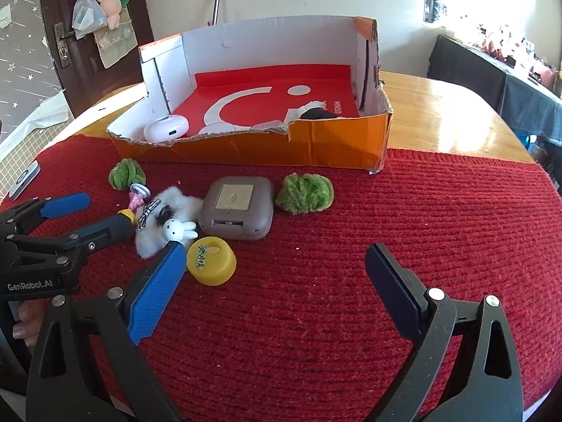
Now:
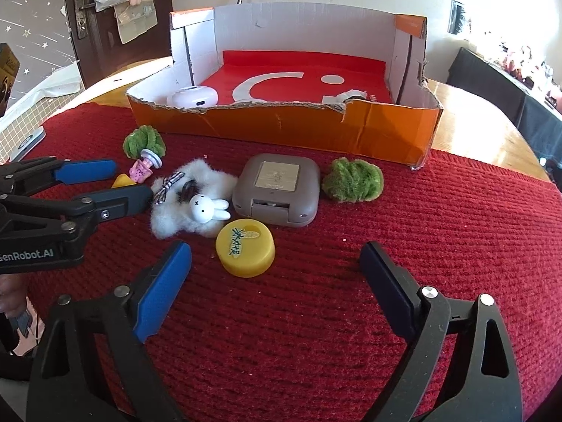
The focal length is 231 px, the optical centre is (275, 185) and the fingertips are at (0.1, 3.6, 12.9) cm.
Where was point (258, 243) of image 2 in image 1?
[219, 256]
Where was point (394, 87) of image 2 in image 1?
[359, 90]
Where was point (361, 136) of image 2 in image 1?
[312, 151]
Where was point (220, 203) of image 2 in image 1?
[189, 224]
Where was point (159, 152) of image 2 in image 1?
[140, 181]
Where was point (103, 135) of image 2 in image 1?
[93, 168]
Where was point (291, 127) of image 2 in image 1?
[248, 149]
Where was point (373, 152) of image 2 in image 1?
[329, 162]
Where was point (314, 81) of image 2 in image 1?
[281, 94]
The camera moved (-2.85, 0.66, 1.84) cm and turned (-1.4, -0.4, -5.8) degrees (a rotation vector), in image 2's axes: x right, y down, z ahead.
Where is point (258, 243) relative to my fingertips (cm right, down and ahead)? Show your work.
In image 1: (219, 256)
Lens distortion: too large to triangulate
Depth: about 11.2 cm
Right of the camera = (x - centre x) * depth / focal length = (258 - 275) * 11.2 / 231 = -0.8 cm
Down from the camera = (y - centre y) * depth / focal length = (243 - 185) * 11.2 / 231 = 2.8 cm
Offset = (right, down, depth) - fingertips = (-0.8, 2.8, 11.2) - (0.1, 3.6, 12.9) = (-0.9, -0.8, -1.7) cm
Would closing now pinch that exact spot? maybe
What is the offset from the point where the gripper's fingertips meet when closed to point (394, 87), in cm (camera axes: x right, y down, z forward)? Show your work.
In image 1: (359, 90)
Lens distortion: too large to triangulate
Depth: about 24.4 cm
Right of the camera: about 15.1 cm
Down from the camera: about -12.4 cm
Offset = (right, down, depth) - fingertips = (15.1, -12.4, 24.4) - (0.1, 3.6, 12.9) = (15.0, -16.0, 11.5) cm
Would closing now pinch that exact spot? no
